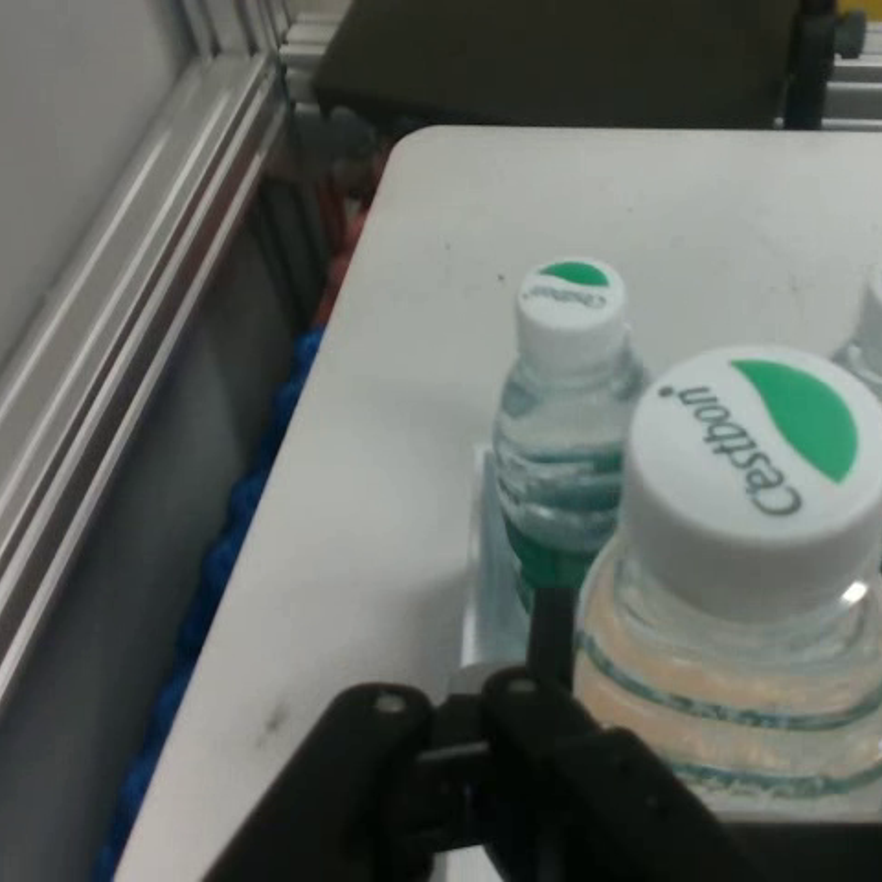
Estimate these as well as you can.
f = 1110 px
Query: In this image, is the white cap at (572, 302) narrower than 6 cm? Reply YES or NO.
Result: YES.
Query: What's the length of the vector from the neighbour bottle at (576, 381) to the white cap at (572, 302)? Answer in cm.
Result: Roughly 2.5 cm in a straight line.
